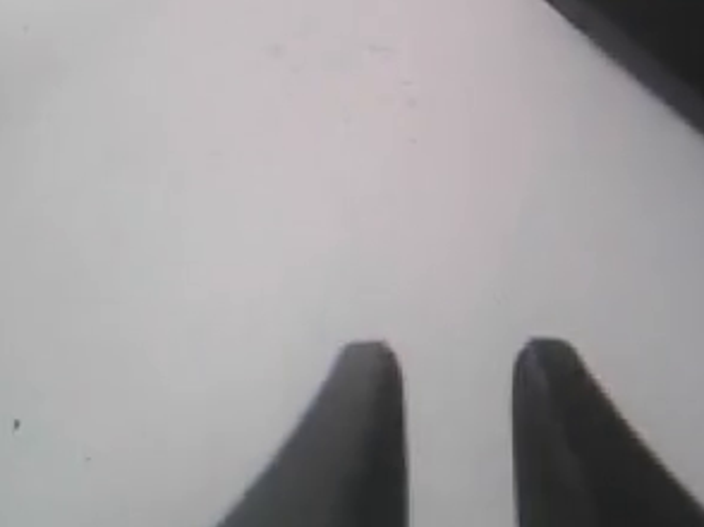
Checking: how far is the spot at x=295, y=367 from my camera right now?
That's 377 mm.
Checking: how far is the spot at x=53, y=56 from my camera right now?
That's 448 mm.
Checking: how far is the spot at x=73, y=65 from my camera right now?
That's 444 mm.
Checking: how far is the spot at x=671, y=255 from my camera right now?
That's 355 mm.
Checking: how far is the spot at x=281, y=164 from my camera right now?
That's 411 mm.
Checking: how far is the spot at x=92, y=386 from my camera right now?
That's 390 mm.
